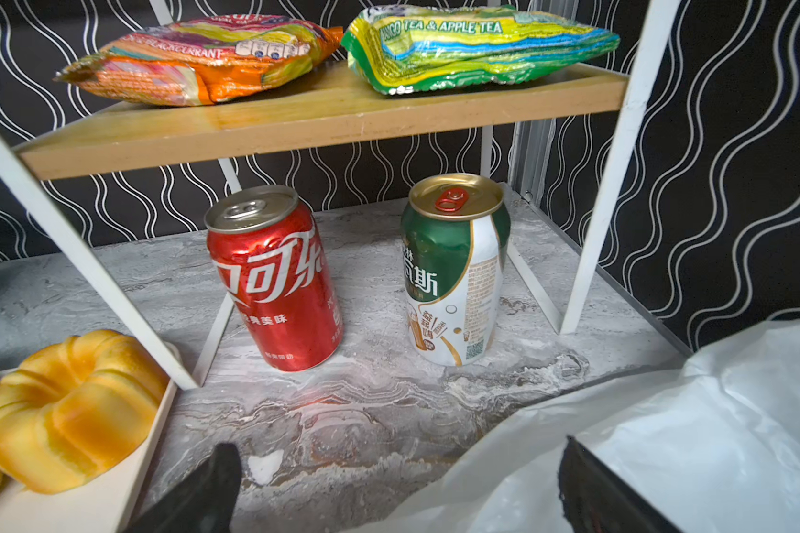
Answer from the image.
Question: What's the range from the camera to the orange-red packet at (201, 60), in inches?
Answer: Approximately 6.8 inches

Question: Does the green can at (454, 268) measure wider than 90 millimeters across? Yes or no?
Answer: No

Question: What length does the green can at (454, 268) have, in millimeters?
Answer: Approximately 121 millimeters

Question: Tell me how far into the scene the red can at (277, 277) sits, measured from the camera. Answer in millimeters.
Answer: Approximately 186 millimeters

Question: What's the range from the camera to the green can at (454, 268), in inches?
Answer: Approximately 7.0 inches

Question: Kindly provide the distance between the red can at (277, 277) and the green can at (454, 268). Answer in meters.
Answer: Approximately 0.102 meters

